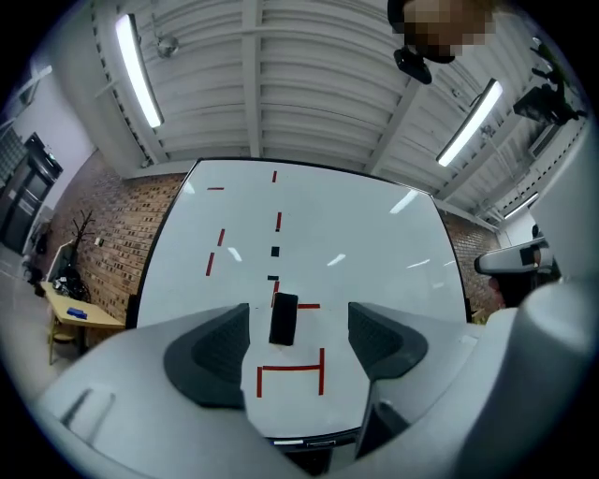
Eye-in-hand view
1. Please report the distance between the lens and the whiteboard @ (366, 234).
43.0 cm.
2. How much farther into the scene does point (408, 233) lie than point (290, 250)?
8.4 cm.
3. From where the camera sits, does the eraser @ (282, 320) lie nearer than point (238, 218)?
Yes.
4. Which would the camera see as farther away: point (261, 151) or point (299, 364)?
Point (261, 151).
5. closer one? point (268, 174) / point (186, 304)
Point (186, 304).
